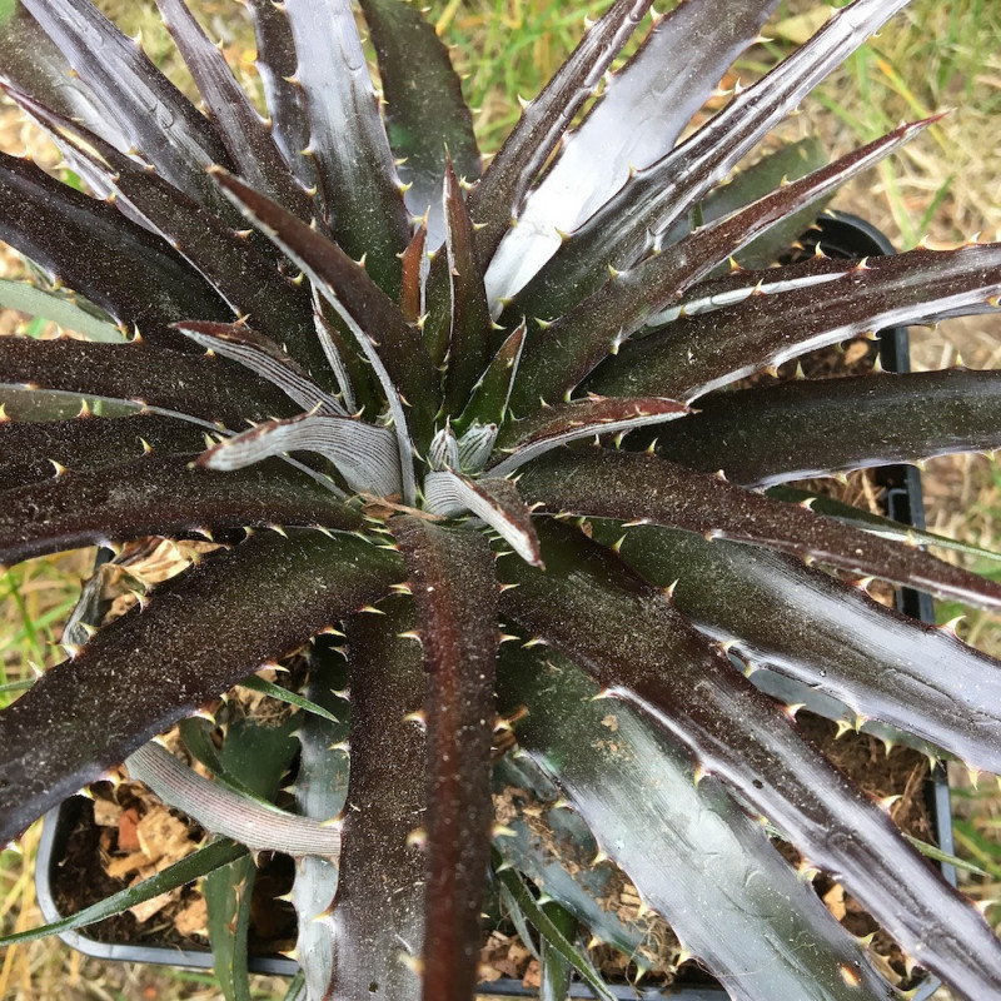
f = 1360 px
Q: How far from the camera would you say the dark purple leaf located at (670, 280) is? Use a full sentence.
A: In this image, the depth of the dark purple leaf located at (670, 280) is roughly 20.0 cm.
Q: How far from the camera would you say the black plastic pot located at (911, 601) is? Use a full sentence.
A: In this image, the depth of the black plastic pot located at (911, 601) is roughly 27.5 cm.
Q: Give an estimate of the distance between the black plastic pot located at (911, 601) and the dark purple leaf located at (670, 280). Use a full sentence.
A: The estimated distance from the dark purple leaf located at (670, 280) to the black plastic pot located at (911, 601) is 10.9 cm.
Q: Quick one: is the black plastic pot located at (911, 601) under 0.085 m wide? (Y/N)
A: N
